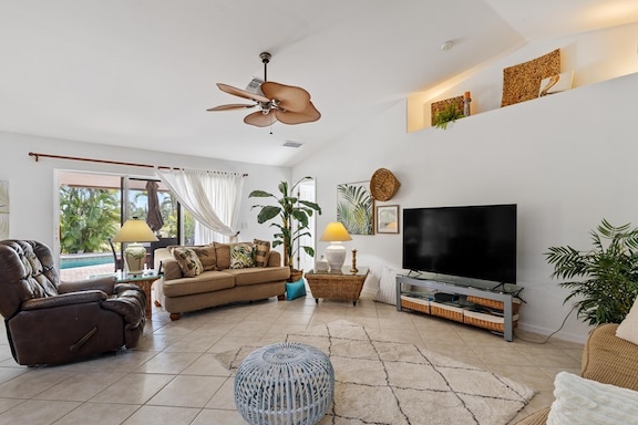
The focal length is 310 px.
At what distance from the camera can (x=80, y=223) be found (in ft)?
15.7

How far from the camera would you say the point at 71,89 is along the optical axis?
341 centimetres

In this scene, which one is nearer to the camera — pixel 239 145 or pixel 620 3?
pixel 620 3

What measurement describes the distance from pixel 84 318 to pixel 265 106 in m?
2.41

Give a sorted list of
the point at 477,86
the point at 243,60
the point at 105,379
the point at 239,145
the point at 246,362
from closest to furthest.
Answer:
1. the point at 246,362
2. the point at 105,379
3. the point at 243,60
4. the point at 477,86
5. the point at 239,145

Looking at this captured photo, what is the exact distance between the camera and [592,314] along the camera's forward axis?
247 centimetres

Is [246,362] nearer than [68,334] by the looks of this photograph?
Yes

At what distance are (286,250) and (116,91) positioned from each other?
313 centimetres

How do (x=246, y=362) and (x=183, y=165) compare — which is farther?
(x=183, y=165)

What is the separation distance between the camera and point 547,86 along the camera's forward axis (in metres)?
3.22

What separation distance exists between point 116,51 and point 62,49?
42cm

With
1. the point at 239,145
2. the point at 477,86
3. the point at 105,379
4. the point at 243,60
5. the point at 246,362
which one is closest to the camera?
the point at 246,362

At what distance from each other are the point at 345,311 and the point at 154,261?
9.84 feet

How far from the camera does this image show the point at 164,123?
4379 mm

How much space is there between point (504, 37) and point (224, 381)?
4357 millimetres

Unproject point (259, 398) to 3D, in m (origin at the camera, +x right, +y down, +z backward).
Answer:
(-0.33, 1.04, -1.69)

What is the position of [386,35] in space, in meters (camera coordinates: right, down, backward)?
(0.67, -1.75, -3.05)

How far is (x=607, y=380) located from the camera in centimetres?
139

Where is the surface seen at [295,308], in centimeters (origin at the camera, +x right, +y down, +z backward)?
(-33, 136, -433)

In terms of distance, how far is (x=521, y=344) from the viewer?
2.94 m

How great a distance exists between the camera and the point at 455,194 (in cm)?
398

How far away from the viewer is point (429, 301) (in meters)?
3.73

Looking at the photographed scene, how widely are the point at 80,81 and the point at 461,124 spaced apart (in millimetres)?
4350
